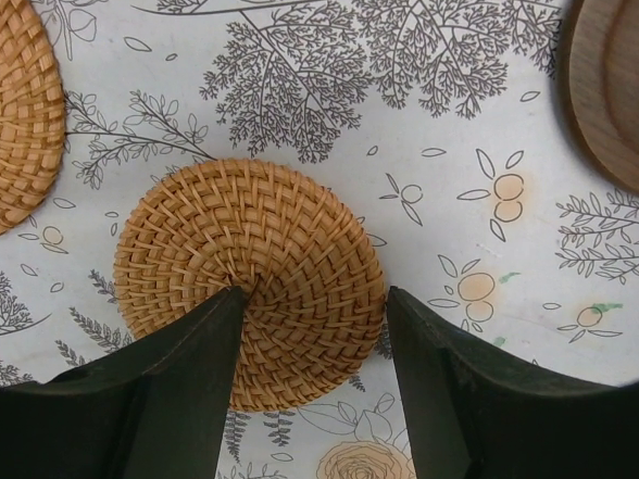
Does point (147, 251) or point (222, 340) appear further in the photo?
point (147, 251)

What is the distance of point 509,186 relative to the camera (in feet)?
0.459

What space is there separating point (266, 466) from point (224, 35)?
0.172 metres

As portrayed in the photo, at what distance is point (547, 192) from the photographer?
14.0cm

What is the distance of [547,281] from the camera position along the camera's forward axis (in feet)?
0.489

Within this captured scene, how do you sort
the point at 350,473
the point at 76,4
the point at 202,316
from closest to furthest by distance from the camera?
the point at 202,316
the point at 76,4
the point at 350,473

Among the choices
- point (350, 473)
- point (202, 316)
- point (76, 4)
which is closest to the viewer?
point (202, 316)

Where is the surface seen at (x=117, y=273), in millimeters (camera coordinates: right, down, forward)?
(-72, 12, 151)

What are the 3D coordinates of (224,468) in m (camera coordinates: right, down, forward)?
(-0.042, 0.102, 0.187)

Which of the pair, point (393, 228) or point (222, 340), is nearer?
point (222, 340)

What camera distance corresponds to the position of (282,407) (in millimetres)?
164

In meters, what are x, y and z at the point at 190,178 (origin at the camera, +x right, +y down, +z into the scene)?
(-0.042, -0.020, 0.140)

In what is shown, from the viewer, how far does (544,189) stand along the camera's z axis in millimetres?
139

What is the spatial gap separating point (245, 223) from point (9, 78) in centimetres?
8.8

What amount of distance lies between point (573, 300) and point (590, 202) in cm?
3.6

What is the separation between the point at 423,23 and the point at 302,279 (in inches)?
3.49

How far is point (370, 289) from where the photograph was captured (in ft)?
0.483

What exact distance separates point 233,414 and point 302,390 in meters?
0.038

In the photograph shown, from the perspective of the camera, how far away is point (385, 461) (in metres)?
0.179

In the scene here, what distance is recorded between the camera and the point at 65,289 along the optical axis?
0.164 m

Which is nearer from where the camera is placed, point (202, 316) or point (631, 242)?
point (202, 316)

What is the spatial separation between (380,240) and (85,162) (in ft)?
0.349

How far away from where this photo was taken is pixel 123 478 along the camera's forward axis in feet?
0.210
